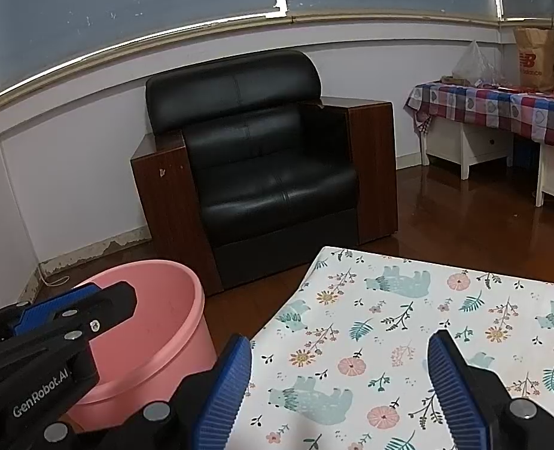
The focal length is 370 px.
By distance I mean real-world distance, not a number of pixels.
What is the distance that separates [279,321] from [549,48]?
74.01 inches

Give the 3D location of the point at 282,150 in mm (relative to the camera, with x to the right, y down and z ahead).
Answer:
(20, -323, 1575)

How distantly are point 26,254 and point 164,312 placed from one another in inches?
64.13

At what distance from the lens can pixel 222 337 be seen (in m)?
1.080

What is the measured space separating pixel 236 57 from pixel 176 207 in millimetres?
917

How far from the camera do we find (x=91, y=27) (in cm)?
140.9

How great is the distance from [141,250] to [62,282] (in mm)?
462

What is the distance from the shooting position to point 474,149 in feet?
6.005

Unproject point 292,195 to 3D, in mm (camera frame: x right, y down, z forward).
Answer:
(49, -96, 1207)

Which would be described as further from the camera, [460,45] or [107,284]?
[460,45]

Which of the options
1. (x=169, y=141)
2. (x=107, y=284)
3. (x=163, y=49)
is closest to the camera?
(x=107, y=284)

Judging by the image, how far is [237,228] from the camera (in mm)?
1179

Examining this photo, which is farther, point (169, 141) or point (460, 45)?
point (460, 45)

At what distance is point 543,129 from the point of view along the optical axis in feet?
4.027

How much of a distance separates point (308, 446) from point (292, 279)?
1060 mm

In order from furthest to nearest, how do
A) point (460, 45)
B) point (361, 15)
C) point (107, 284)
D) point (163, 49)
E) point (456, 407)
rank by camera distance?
1. point (460, 45)
2. point (361, 15)
3. point (163, 49)
4. point (107, 284)
5. point (456, 407)

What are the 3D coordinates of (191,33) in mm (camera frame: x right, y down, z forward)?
(-433, -891, 1528)

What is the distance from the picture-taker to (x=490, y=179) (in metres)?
1.807

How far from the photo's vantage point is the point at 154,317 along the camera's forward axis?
0.460 metres

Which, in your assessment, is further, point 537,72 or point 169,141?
point 537,72

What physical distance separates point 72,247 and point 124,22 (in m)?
1.162

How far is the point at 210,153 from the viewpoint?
1.496m

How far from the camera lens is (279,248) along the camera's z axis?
1280mm
